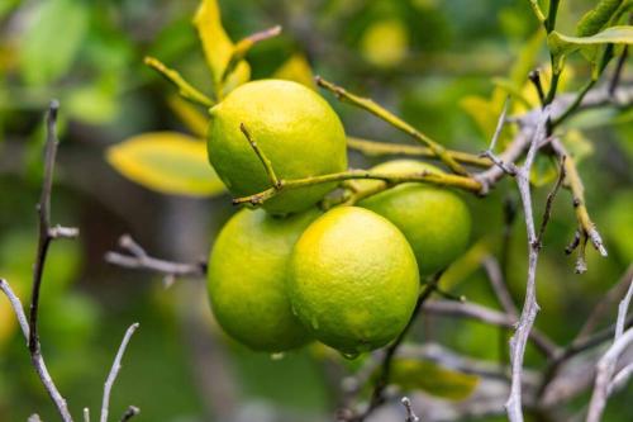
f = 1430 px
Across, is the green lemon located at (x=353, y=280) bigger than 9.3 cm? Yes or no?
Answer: no
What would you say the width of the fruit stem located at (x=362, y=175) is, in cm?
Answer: 0.4 cm
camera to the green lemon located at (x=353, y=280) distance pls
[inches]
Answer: 23.9 in
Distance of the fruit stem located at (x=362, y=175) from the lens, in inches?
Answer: 24.9 in
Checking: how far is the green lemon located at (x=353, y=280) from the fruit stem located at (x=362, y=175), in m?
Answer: 0.052 m
